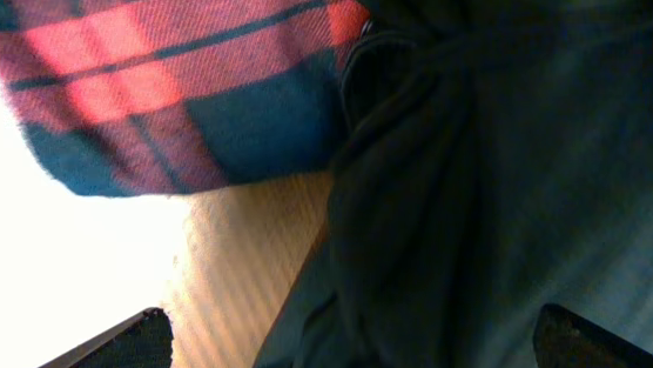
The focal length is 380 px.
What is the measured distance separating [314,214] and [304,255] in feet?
0.06

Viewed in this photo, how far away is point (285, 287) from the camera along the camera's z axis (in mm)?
169

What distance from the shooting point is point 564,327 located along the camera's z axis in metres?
0.08

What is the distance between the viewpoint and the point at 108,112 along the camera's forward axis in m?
0.13

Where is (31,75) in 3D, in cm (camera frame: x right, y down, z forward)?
(-9.4, -3.4, 12.5)

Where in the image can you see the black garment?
(495,192)

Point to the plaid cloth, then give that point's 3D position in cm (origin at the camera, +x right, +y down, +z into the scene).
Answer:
[165, 84], at (-5.5, -3.4, 13.4)

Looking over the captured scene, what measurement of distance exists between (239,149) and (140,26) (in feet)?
0.17

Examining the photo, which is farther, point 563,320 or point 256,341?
point 256,341

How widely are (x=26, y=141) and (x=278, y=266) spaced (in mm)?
100

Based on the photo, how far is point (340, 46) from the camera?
0.14 metres

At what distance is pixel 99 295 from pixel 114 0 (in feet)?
0.35

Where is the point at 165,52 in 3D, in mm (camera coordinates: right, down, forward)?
(-54, -44, 131)

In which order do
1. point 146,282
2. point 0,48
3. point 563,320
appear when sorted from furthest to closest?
point 146,282 → point 0,48 → point 563,320

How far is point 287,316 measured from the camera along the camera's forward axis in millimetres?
170

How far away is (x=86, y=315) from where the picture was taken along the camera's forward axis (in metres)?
0.15

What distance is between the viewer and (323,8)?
5.51 inches

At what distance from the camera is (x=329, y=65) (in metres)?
0.15
